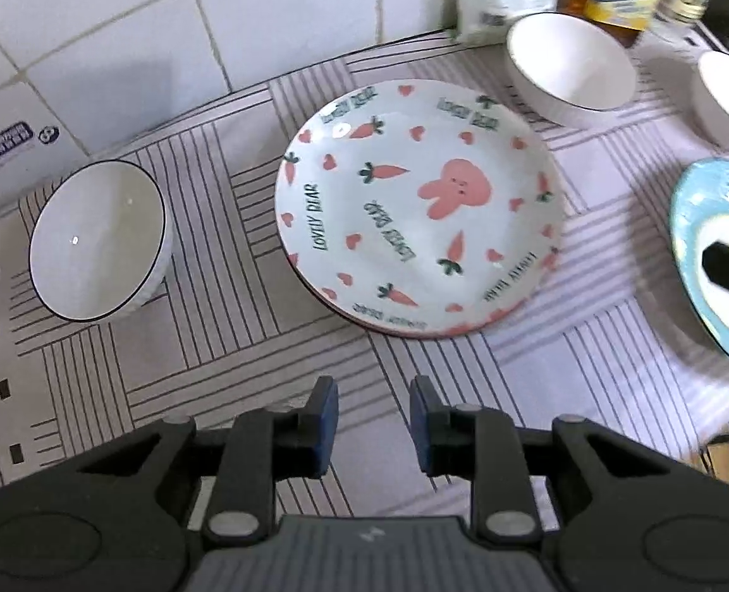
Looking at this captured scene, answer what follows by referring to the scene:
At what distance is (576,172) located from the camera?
1.184 ft

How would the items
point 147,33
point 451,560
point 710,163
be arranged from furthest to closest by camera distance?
point 710,163 → point 147,33 → point 451,560

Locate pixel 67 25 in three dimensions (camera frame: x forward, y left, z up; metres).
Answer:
(0.255, 0.221, 0.198)

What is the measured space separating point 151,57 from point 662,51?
1.771ft

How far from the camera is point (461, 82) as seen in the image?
0.390 metres

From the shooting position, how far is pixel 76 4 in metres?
0.243

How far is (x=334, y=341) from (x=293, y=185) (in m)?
0.113

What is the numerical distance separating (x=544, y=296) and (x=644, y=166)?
17.4cm

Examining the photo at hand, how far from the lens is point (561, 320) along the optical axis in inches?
12.67

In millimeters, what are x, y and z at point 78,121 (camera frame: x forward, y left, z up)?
(340, 253, 152)

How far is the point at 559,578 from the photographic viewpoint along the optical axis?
51 millimetres

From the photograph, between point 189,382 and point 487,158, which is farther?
point 487,158

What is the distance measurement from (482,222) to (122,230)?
0.898ft

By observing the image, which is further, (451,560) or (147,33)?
(147,33)

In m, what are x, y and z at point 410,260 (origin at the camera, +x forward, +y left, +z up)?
(0.321, -0.031, 0.024)

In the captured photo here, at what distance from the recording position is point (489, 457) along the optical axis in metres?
0.079

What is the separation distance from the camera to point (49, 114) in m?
0.314

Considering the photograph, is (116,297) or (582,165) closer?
(116,297)

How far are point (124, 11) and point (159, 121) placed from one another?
0.127 metres

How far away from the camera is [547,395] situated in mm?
305

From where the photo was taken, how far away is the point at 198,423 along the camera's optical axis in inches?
12.10

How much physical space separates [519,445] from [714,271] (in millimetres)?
138

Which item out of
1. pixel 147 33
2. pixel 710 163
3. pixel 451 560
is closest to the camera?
pixel 451 560
